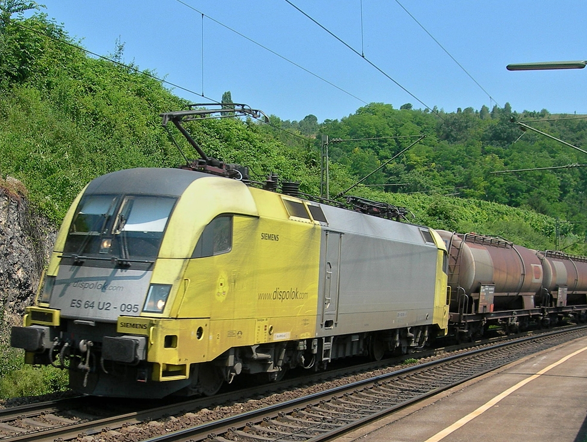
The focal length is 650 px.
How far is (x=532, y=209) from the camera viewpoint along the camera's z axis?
74.3 meters

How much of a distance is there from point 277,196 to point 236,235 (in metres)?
1.84

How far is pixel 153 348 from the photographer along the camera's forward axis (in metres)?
8.50

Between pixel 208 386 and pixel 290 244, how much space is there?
2806 millimetres

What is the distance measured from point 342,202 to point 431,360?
18.7 ft

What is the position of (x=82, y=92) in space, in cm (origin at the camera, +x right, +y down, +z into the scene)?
(-806, -491, 2527)

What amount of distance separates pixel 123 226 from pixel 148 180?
836 millimetres

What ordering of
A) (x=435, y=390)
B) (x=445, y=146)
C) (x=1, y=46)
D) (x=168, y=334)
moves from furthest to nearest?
(x=445, y=146) → (x=1, y=46) → (x=435, y=390) → (x=168, y=334)

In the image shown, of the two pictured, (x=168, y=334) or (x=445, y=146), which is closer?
(x=168, y=334)

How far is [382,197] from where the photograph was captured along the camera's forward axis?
48.5 metres

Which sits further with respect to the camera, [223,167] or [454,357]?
[454,357]

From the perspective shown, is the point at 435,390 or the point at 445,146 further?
the point at 445,146

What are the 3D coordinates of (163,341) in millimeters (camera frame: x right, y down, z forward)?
(-1699, 1583, 8576)

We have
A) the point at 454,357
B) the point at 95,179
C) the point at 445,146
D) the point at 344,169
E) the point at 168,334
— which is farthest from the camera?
the point at 445,146

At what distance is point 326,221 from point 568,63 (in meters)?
6.51

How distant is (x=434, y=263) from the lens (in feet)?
60.9

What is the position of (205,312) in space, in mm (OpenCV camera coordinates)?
(-1255, 1309, 9293)

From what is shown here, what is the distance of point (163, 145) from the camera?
26.4 m

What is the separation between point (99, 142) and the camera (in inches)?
861

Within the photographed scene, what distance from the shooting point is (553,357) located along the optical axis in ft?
60.7

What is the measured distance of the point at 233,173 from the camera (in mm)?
11308

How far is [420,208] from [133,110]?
29.7 metres

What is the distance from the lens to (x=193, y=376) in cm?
986
